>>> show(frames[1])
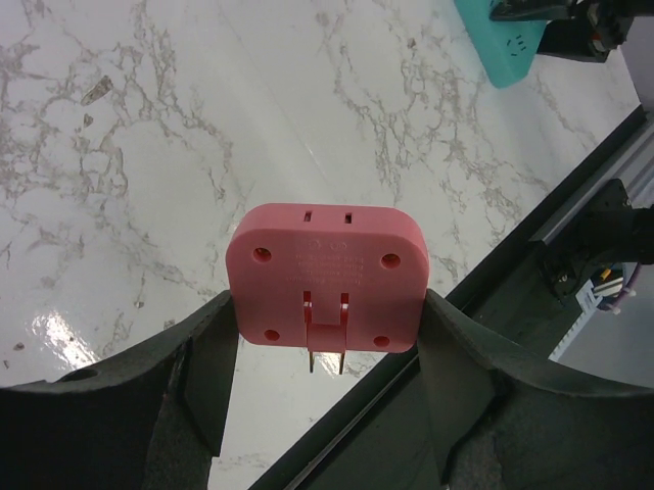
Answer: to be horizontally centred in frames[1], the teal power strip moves left.
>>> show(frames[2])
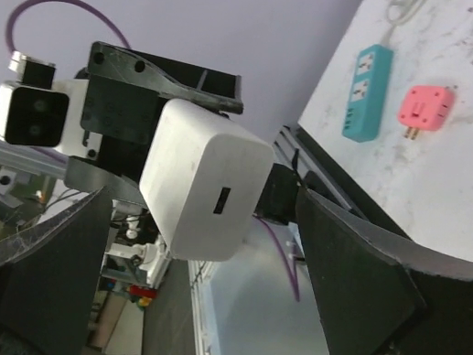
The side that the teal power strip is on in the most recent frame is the right.
